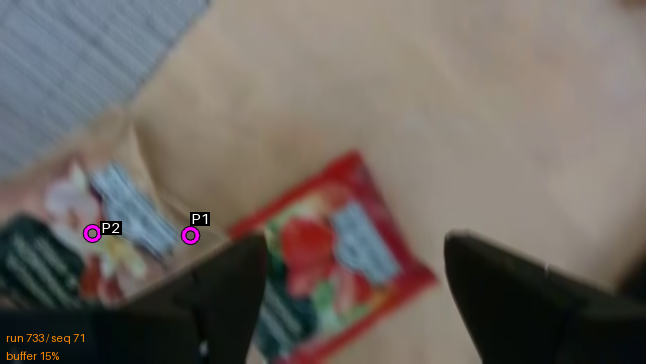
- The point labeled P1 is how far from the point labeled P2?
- The distance from the point labeled P2 to the point labeled P1 is 3.4 centimetres.
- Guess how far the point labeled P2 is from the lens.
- The picture puts the point labeled P2 at a depth of 11.5 centimetres.
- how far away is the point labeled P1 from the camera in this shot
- From the viewpoint of this photo, the point labeled P1 is 12.0 centimetres away.
